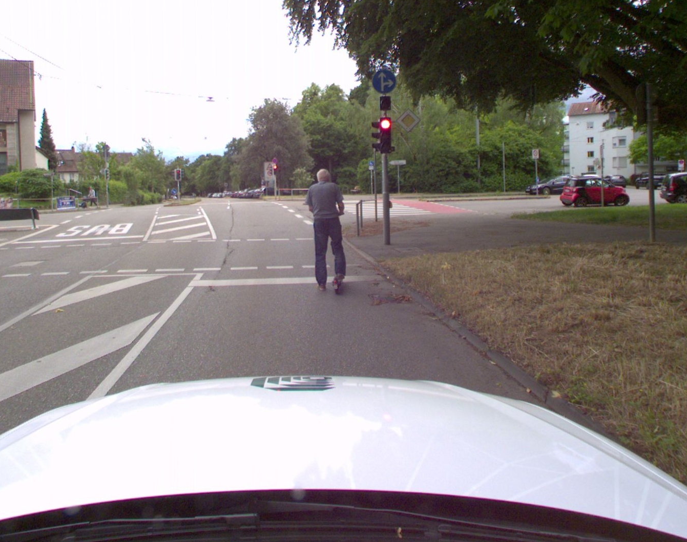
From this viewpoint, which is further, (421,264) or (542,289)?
(421,264)

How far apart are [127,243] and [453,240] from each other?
28.6ft

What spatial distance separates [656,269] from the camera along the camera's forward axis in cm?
675

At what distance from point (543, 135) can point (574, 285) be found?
42828 millimetres

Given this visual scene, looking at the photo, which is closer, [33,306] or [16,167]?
[33,306]

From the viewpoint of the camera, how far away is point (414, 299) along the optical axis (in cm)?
708

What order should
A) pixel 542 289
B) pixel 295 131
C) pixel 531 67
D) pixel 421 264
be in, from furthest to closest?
pixel 295 131, pixel 531 67, pixel 421 264, pixel 542 289

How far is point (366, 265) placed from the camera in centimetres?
958

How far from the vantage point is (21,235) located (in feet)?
53.5

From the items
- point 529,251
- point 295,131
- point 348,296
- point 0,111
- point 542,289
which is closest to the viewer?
point 542,289

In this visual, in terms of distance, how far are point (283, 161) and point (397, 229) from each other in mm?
35590

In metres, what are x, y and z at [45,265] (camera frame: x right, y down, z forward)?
(-6.22, -0.07, 9.81)

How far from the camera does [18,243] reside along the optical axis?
14.0 m

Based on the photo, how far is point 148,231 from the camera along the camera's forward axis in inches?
641

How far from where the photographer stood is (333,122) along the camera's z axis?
58.9 m

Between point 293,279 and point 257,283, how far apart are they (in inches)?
27.2

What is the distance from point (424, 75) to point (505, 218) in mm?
6442

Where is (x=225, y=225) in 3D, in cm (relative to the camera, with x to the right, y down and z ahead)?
(-448, -164, 1814)

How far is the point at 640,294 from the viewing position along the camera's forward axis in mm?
5291

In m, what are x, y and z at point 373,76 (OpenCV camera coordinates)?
(0.72, -4.68, 11.68)

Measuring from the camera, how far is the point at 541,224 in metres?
15.2

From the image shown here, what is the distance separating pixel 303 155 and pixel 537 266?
4552cm

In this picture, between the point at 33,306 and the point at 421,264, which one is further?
the point at 421,264
